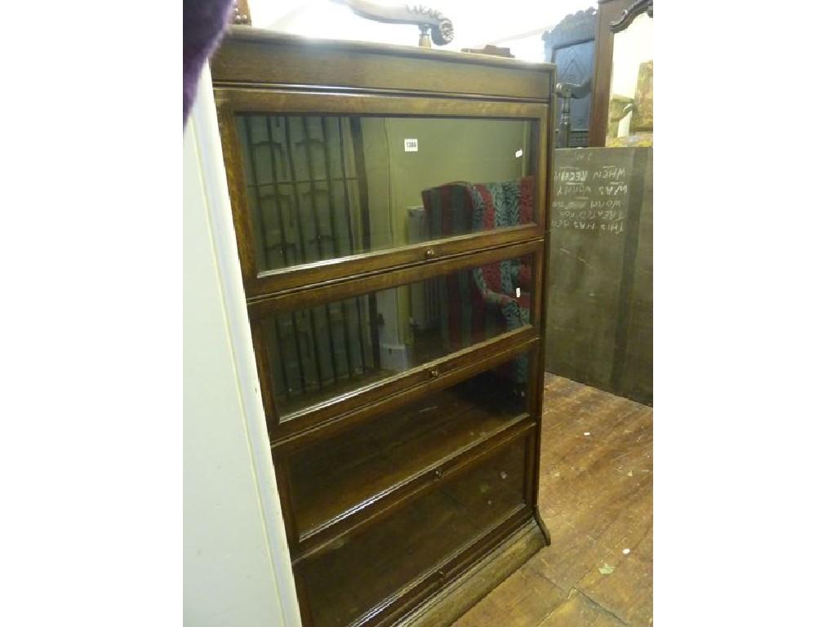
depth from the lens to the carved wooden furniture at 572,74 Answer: 292 centimetres.
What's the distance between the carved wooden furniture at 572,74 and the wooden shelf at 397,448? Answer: 239 centimetres.
